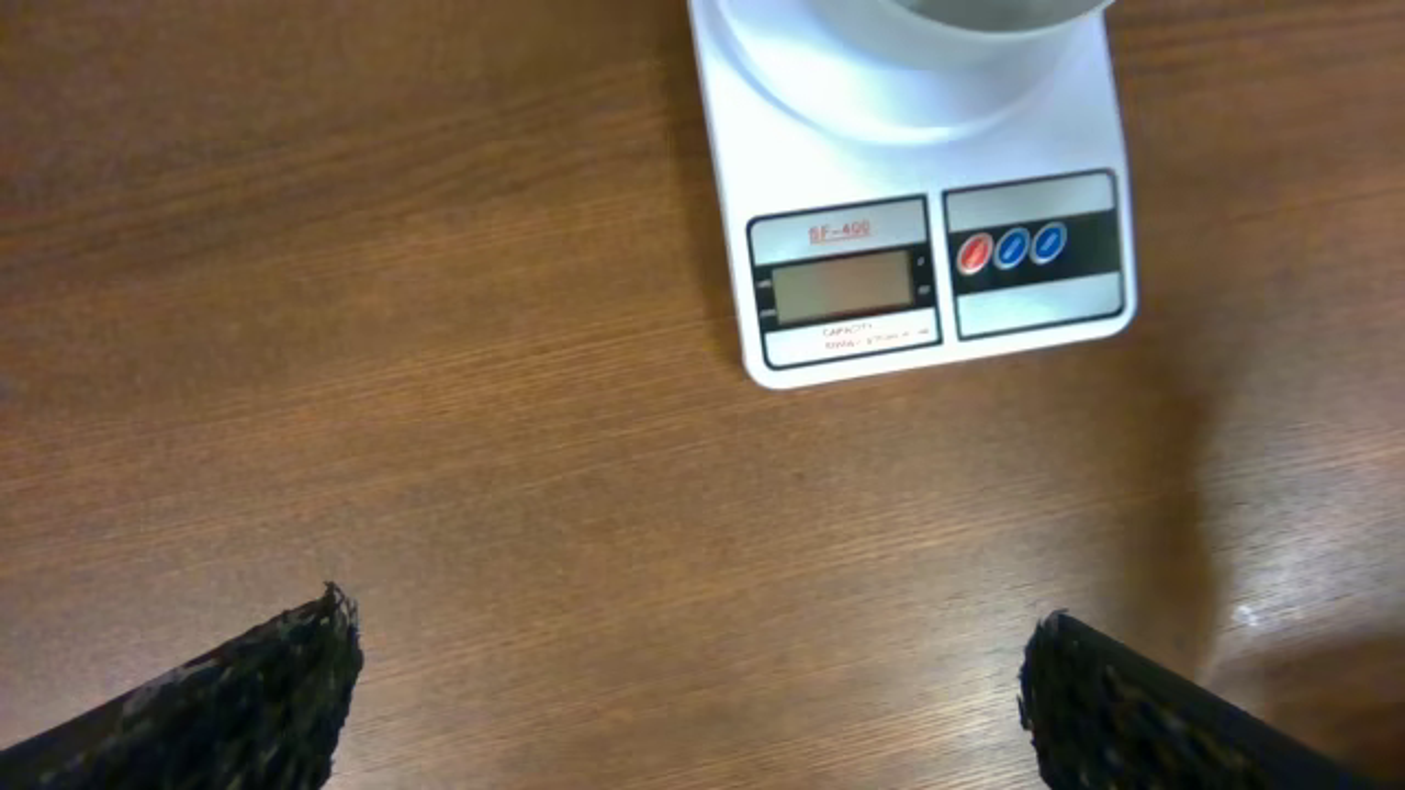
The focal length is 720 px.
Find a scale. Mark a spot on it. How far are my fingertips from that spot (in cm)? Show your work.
Where the fingertips would meet: pixel (696, 649), depth ≈ 9.5 cm
Scale: pixel (925, 194), depth ≈ 26.0 cm
Forward = object depth − fingertip depth = 26.0 − 9.5 = 16.5 cm
Right of the fingertips ≈ 8.2 cm
Down from the fingertips ≈ -10.8 cm
Straight-line distance = √(forward² + right² + down²) = √(16.5² + 8.2² + (-10.8)²) = 21.4 cm
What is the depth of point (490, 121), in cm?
27.1
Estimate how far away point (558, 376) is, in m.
0.27
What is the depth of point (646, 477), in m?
0.27
